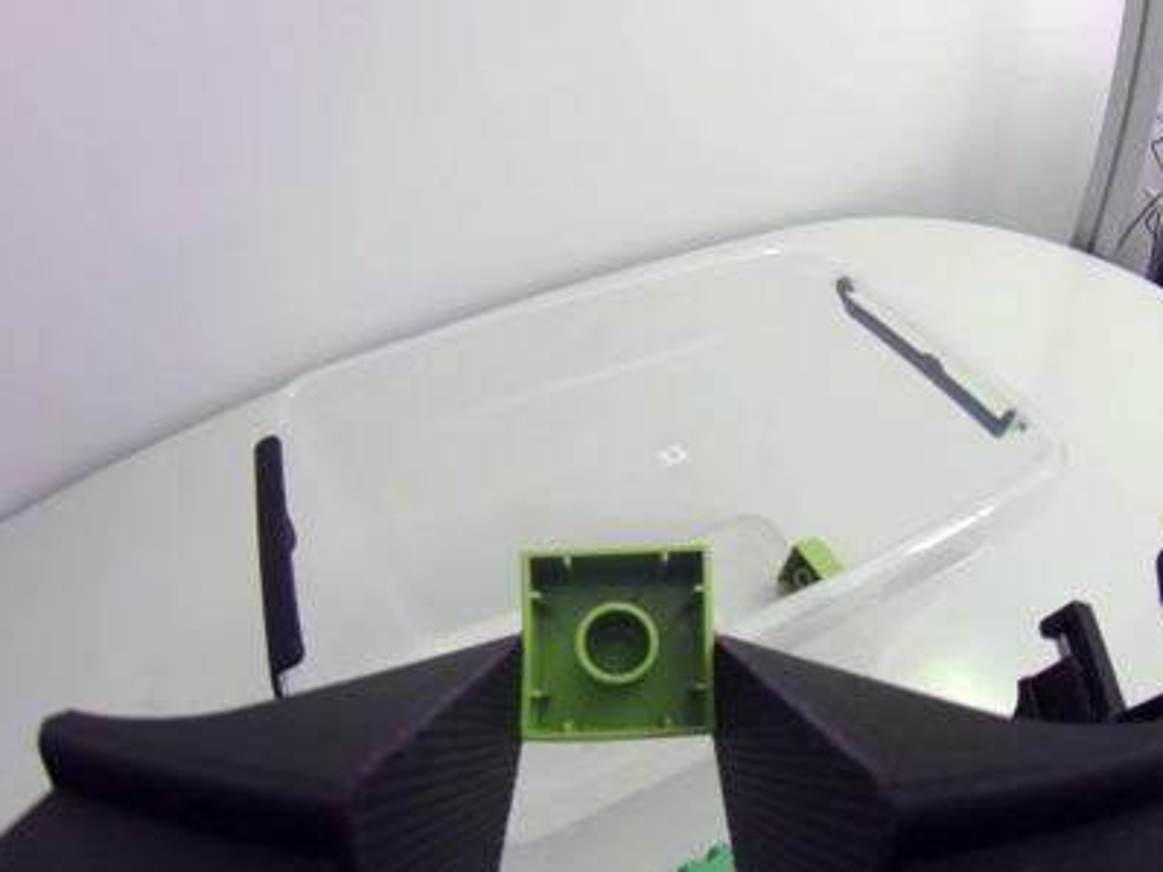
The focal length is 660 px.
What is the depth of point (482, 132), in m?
0.52
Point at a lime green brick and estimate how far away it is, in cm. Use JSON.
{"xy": [616, 643], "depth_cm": 10.8}
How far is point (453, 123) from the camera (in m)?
0.50
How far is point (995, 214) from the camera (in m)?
0.95
